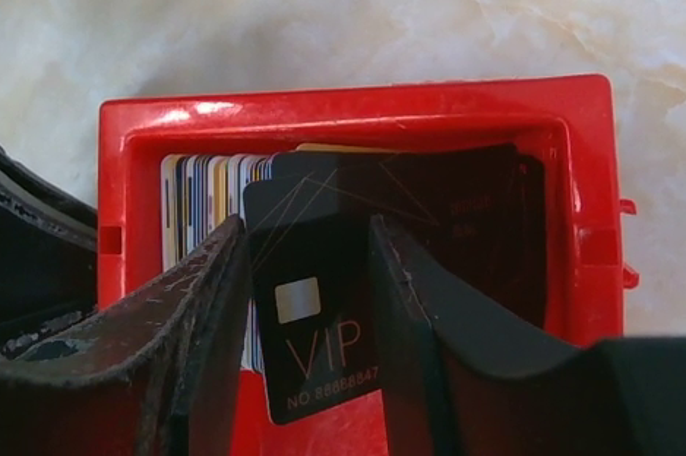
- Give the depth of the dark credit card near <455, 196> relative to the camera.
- Around 14.1 cm.
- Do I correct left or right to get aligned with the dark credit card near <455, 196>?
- From what I can see, right.
